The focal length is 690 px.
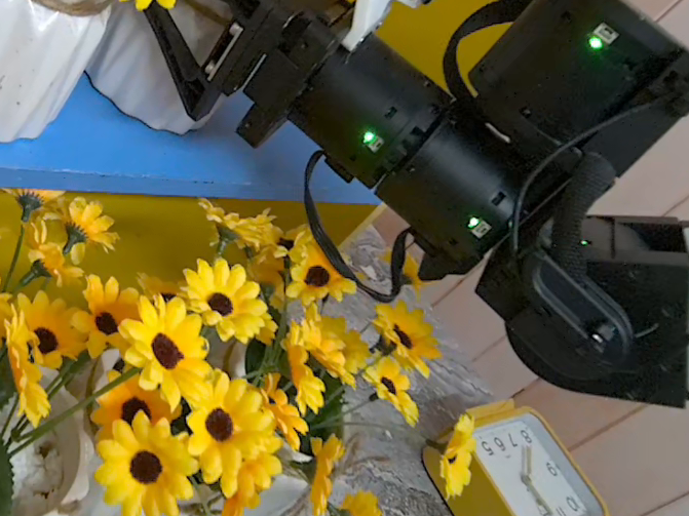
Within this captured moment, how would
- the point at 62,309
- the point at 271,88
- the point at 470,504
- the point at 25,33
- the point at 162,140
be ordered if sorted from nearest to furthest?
the point at 25,33 → the point at 62,309 → the point at 271,88 → the point at 162,140 → the point at 470,504

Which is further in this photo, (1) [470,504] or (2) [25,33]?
(1) [470,504]

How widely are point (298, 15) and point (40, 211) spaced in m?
0.146

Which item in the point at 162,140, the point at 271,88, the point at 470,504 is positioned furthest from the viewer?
the point at 470,504

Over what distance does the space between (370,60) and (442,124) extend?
0.136 feet

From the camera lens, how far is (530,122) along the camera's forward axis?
1.035 feet

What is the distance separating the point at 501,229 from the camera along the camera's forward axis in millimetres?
337

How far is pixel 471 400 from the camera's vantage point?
72.3 cm

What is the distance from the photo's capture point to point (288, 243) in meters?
0.358

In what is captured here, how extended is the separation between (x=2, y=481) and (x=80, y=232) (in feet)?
0.356

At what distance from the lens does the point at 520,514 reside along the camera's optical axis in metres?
0.603

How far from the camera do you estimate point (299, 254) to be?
1.176 feet

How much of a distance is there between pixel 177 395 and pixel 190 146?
0.186 metres

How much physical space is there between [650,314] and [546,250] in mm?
42

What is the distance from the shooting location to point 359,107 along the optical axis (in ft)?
1.057

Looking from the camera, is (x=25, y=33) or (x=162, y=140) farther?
(x=162, y=140)

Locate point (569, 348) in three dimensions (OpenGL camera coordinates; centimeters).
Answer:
(8.4, -3.2, -32.9)

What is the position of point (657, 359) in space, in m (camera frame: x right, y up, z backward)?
(0.116, -0.035, -0.332)

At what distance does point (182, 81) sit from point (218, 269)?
92 mm

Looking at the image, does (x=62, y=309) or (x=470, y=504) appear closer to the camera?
(x=62, y=309)

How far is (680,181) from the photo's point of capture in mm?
763

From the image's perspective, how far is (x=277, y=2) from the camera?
0.301m

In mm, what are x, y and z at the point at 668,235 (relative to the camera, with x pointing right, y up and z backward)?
(128, 12, -347)
